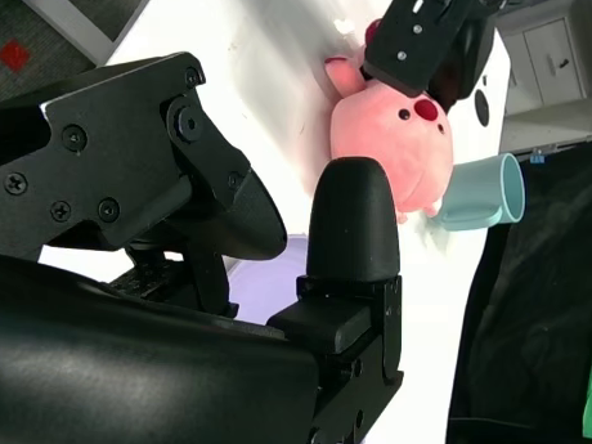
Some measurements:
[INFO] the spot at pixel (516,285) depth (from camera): 110.2 cm
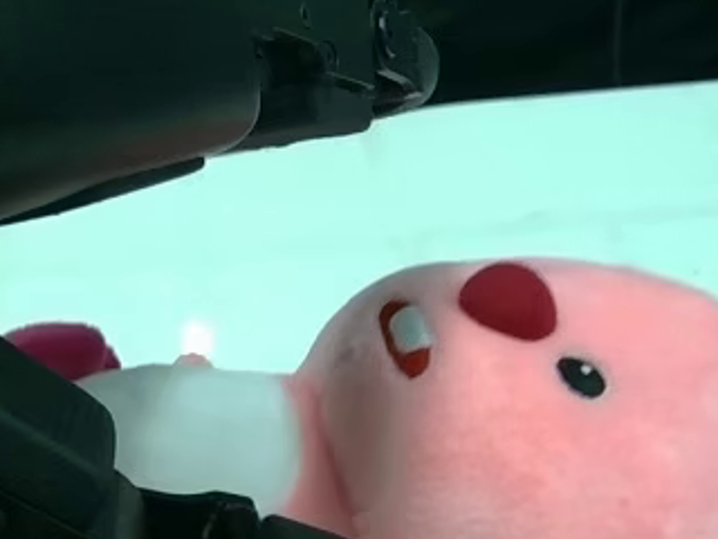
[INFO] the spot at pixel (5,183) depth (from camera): 6.9 cm
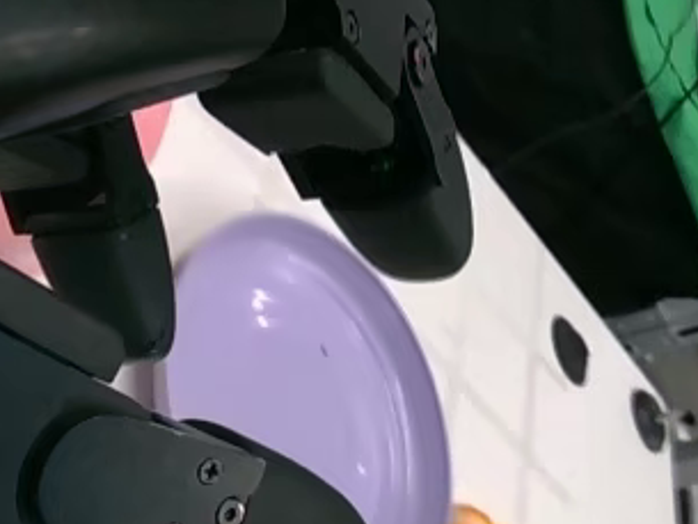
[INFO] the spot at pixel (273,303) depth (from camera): 44.4 cm
